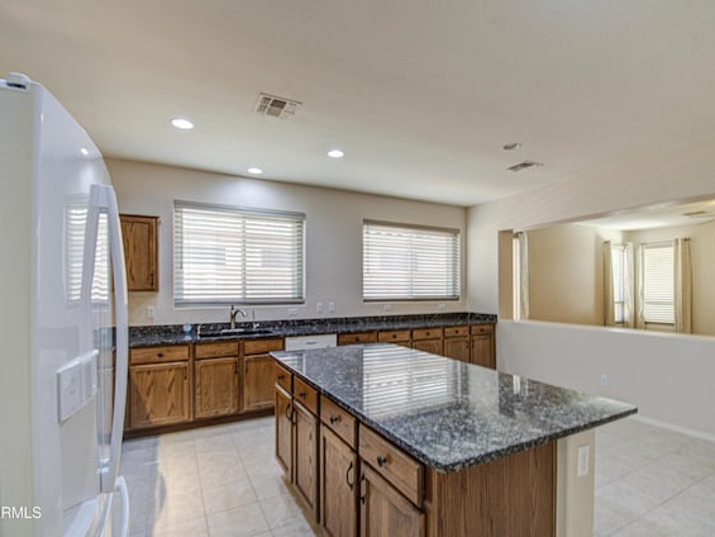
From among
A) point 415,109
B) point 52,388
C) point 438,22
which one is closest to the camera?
point 52,388

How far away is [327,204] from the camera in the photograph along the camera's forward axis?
4976mm

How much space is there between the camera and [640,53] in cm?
206

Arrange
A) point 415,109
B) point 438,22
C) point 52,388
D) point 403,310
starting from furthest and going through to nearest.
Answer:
1. point 403,310
2. point 415,109
3. point 438,22
4. point 52,388

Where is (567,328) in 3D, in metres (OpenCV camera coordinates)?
(2.63, 0.75, 4.67)

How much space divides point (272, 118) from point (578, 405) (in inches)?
106

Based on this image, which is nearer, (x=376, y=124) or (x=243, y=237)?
(x=376, y=124)

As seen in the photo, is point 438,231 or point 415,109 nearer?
point 415,109

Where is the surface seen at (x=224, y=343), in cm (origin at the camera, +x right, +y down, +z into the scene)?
(-135, 76, 378)

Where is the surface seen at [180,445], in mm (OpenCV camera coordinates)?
(-1591, 1586, 3349)

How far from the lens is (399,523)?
1.36 metres

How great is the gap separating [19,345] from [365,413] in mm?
1155

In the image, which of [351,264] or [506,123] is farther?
[351,264]

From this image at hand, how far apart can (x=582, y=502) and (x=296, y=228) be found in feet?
13.1

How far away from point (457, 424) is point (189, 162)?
12.3ft

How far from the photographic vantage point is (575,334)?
179 inches

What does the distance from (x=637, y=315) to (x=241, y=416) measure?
7.80m

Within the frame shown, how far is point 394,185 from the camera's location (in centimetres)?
487

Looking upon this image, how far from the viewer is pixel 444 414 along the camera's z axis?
152cm

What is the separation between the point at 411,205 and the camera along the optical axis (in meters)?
5.72

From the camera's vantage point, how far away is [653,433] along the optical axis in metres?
3.54

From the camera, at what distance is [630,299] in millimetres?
7599

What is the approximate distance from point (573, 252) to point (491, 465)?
6.64 meters
